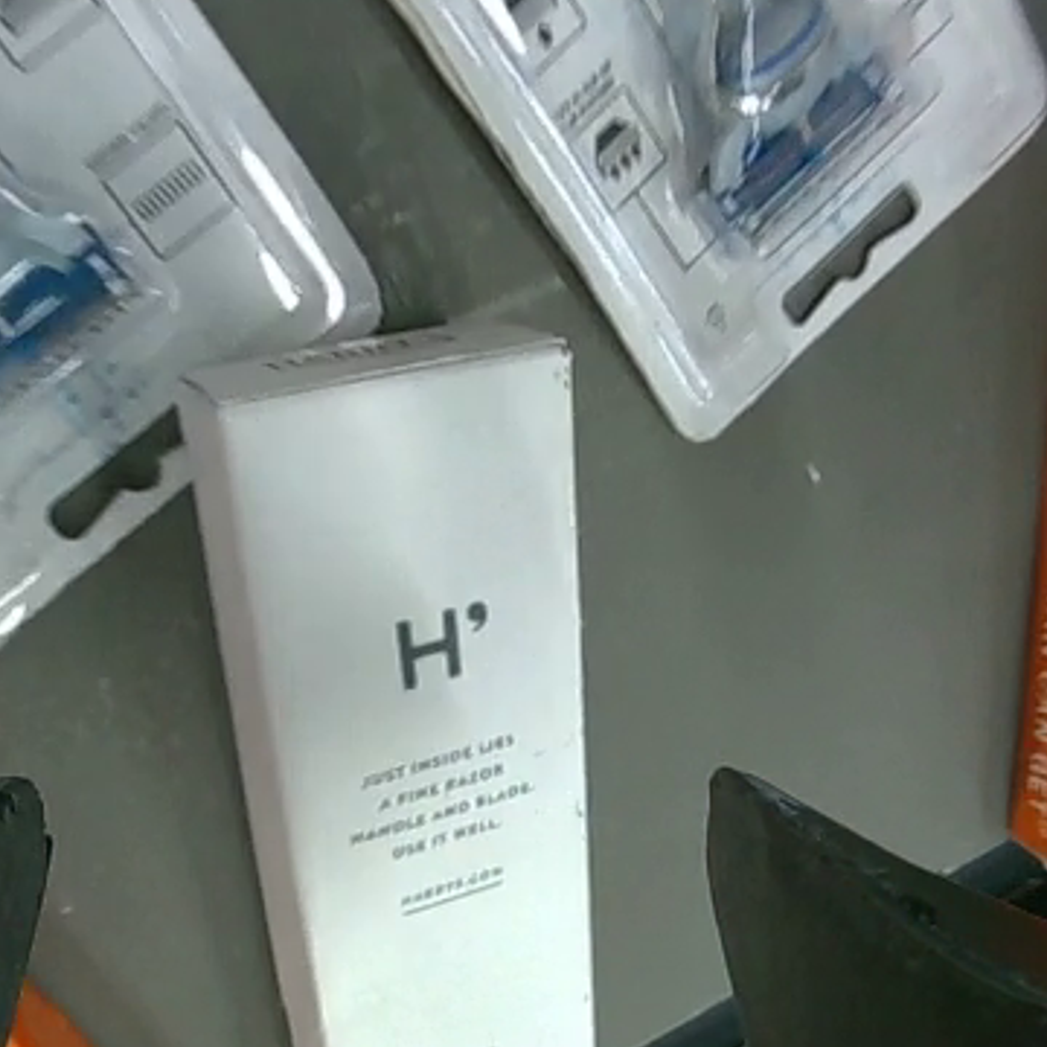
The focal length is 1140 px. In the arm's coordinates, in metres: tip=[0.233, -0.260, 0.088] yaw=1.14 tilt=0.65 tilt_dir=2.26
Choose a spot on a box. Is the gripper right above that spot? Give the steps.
Box: at (385, 481)
Spot straight below the gripper: (301, 713)
Gap right in the picture ~ 0.013 m
Gap up in the picture ~ 0.037 m
Picture right, in the arm's axes = (cos(yaw), sin(yaw)) = (cos(1.14), sin(1.14)) = (0.418, 0.909)
Picture up, in the arm's axes = (-sin(yaw), cos(yaw)) = (-0.909, 0.418)
Move = gap right * picture right + gap up * picture up = 0.013 * (0.418, 0.909) + 0.037 * (-0.909, 0.418) = (-0.028, 0.027) m
Goal = tip + move = (0.233, -0.260) + (-0.028, 0.027) = (0.205, -0.233) m
Distance to move = sqrt((-0.028)**2 + 0.027**2) = 0.039 m
Lined up (within 0.02 m)? 0.039 >= 0.02, so no
